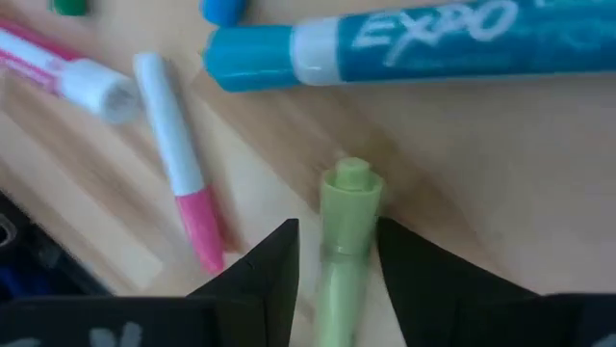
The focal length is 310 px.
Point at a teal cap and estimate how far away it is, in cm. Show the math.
Pixel: (246, 54)
Edges: (247, 27), (252, 90)
Apparent size = √((252 - 247)² + (90 - 27)²) = 63 px
Actual size ≈ 1.7 cm
Depth = focal length · actual size / apparent size = 310 · 1.7 / 63 = 8.4 cm
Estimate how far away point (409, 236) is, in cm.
8.8
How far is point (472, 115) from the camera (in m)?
0.09
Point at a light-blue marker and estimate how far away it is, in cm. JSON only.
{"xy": [493, 38], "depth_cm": 6.4}
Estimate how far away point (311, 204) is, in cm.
11.3
